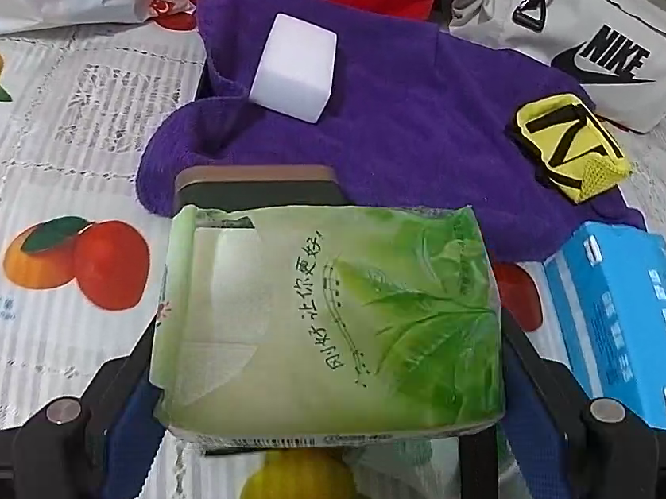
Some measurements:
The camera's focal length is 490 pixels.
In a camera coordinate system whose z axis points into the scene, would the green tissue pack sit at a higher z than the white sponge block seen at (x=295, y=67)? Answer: no
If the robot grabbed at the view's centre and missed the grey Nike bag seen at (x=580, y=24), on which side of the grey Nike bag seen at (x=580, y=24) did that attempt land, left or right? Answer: left
